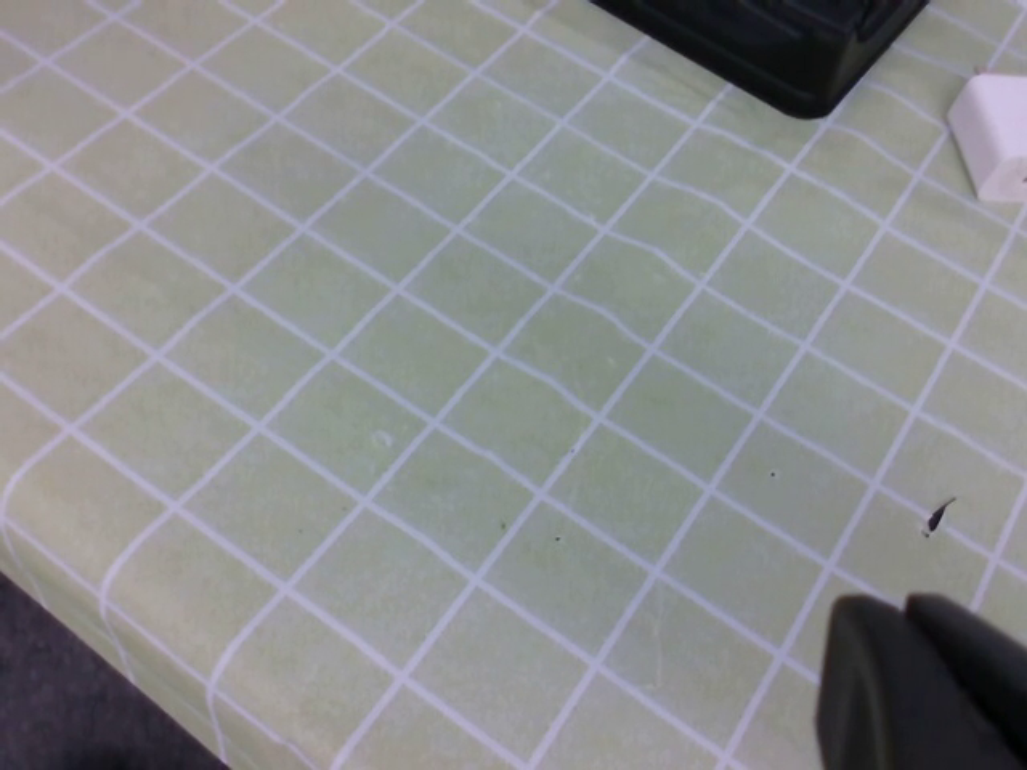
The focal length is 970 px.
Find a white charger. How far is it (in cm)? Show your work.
Position in the image: (989, 111)
Edge pixels: (987, 74), (987, 201)
Size in the image = 201 − 74 = 127 px
True size ≈ 6.0 cm
Distance = focal length × true size / size in the image = 970 × 6.0 / 127 = 45.8 cm
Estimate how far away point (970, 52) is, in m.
0.511
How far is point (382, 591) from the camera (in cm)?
32.6
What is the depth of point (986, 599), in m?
0.349
